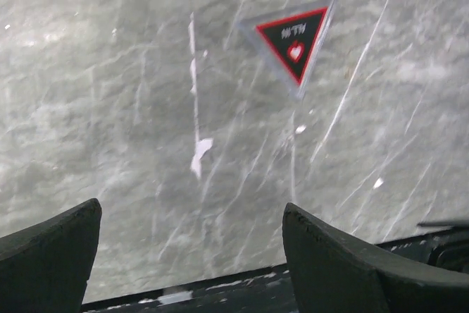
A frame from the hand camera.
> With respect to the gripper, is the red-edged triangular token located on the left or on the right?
right
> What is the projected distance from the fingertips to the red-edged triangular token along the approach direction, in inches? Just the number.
5.0
